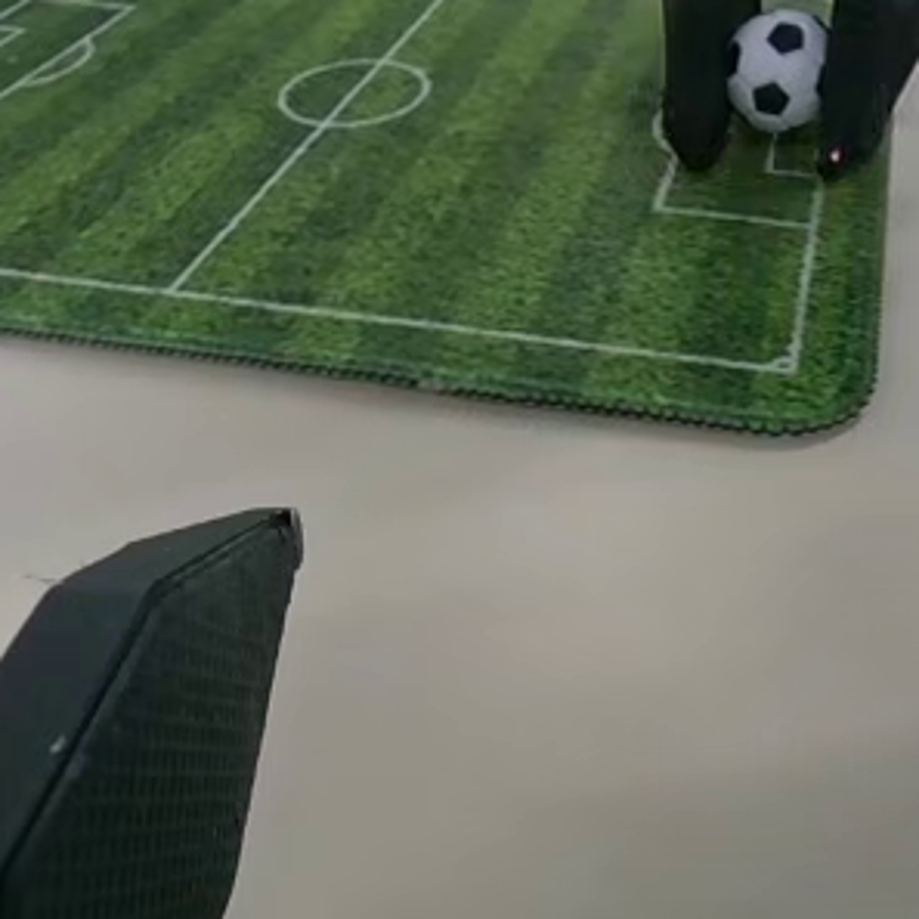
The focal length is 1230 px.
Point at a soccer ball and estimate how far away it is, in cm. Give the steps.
Pixel: (781, 47)
Opposite edges: (767, 130), (782, 11)
Size in pixels = √((782 - 767)² + (130 - 11)²) = 120 px
Actual size ≈ 2.1 cm
Depth = focal length × actual size / size in pixels = 1230 × 2.1 / 120 = 21.5 cm
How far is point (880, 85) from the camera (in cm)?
21.2
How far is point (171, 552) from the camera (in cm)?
8.6
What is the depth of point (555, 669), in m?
0.144
